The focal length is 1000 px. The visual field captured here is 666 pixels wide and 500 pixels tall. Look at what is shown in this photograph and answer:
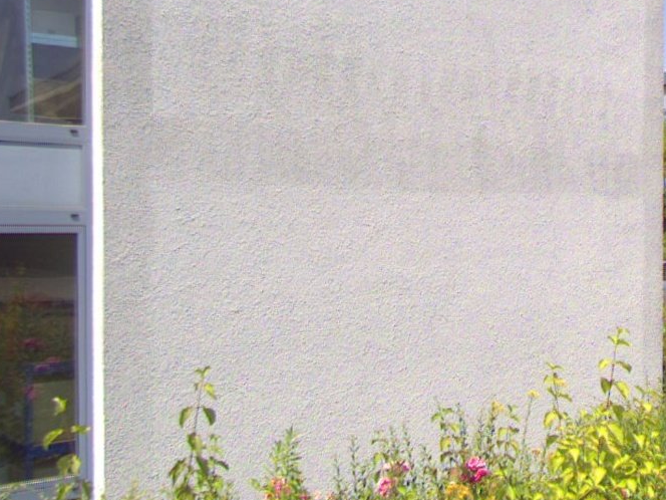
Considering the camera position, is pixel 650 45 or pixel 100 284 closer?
pixel 100 284

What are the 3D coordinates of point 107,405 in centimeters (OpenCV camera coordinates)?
(-143, 98, 692)

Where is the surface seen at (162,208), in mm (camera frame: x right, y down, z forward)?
(-1109, -276, 7073)

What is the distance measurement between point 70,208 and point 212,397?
61.1 inches

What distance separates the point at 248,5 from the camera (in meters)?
7.36

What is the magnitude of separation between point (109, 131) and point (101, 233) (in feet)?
2.12

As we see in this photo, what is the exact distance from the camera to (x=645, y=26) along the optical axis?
962 cm

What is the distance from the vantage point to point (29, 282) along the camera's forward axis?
27.5 ft

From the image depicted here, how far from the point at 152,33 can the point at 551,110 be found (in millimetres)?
3782

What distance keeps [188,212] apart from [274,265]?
76 centimetres

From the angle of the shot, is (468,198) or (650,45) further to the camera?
(650,45)

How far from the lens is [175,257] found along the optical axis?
713 centimetres

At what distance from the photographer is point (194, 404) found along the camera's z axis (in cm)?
721

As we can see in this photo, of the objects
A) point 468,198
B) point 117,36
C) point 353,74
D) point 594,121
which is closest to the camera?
point 117,36

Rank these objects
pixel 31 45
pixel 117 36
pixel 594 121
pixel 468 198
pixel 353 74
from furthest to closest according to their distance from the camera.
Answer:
pixel 594 121
pixel 468 198
pixel 353 74
pixel 31 45
pixel 117 36

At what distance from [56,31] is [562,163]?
4.48 m

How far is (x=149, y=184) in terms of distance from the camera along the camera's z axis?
702 cm

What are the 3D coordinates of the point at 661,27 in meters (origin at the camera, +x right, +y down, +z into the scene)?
(3.34, -2.20, 9.74)

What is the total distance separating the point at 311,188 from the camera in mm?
7653

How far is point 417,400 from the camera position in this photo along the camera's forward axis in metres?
8.22

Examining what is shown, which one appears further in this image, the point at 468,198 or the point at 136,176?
the point at 468,198

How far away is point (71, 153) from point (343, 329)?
2335mm

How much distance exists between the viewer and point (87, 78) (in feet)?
22.7
